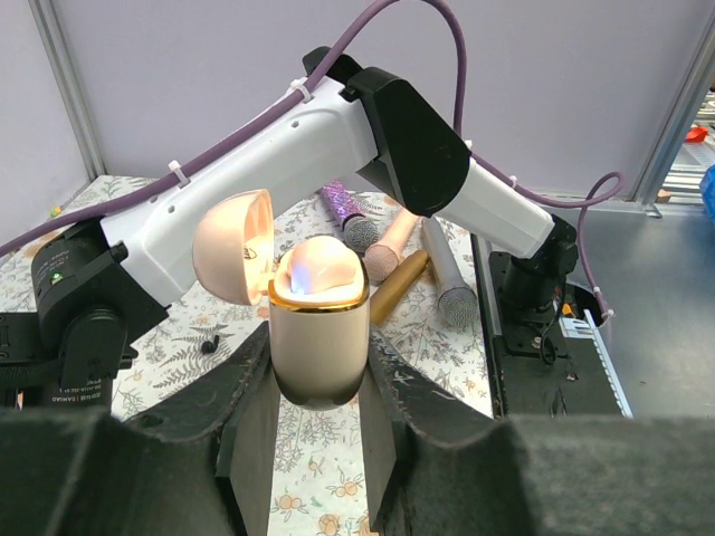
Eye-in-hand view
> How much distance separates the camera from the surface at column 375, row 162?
~35.0 cm
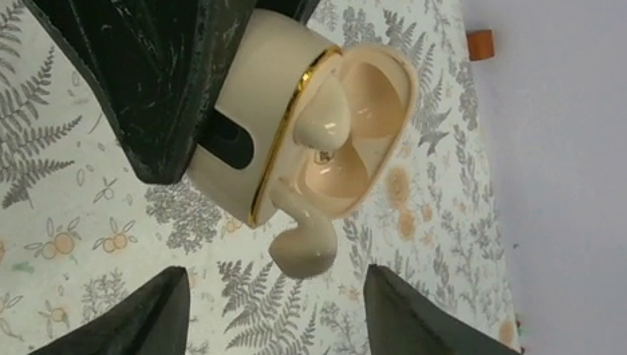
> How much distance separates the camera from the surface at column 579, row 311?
~72.2 cm
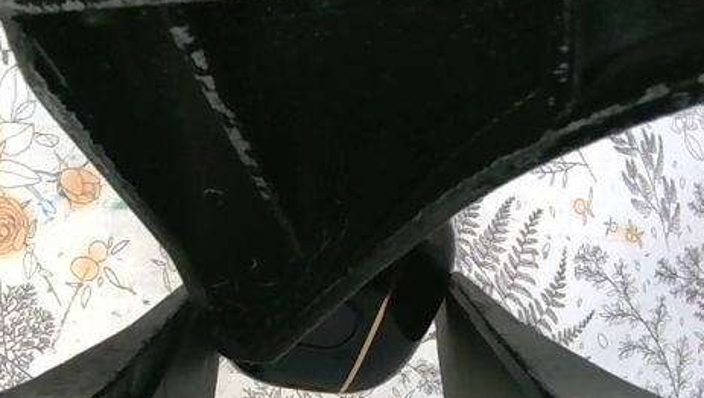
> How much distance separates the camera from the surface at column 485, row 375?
~10.1 cm
